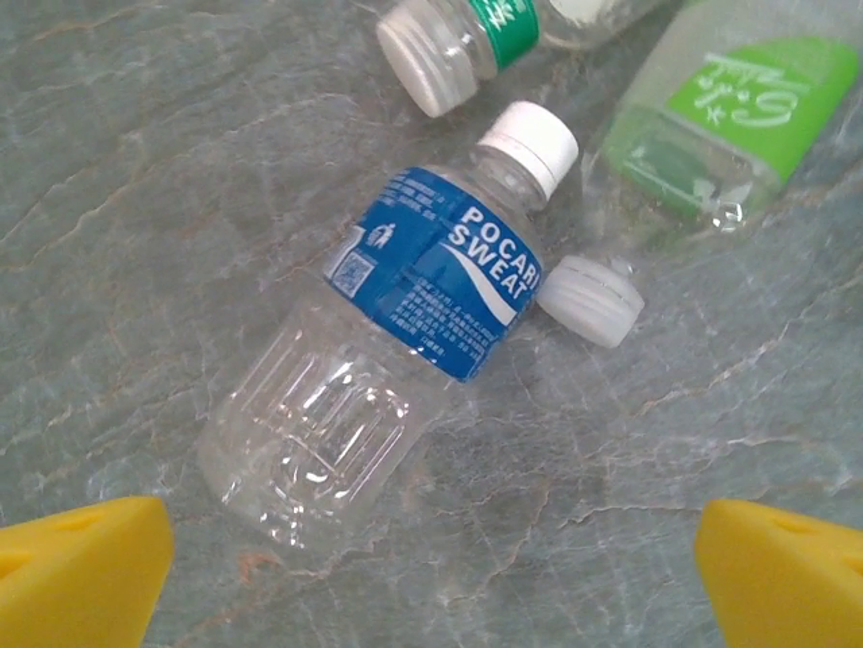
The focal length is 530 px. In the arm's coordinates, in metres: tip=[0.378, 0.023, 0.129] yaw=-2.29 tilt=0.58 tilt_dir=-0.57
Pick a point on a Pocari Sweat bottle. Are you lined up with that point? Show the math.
Pocari Sweat bottle: pixel (405, 311)
Where the gripper would land: (464, 450)
Gap right in the picture ~ -0.013 m
Gap up in the picture ~ 0.046 m
Picture right, in the arm's axes = (cos(yaw), sin(yaw)) = (cos(-2.29), sin(-2.29)) = (-0.659, -0.752)
Picture up, in the arm's axes = (-sin(yaw), cos(yaw)) = (0.752, -0.659)
Move = gap right * picture right + gap up * picture up = -0.013 * (-0.659, -0.752) + 0.046 * (0.752, -0.659) = (0.043, -0.021) m
Goal = tip + move = (0.378, 0.023) + (0.043, -0.021) = (0.421, 0.002) m
Length of the move = sqrt(0.043**2 + (-0.021)**2) = 0.048 m
Lined up (within 0.02 m)? 0.048 >= 0.02, so no
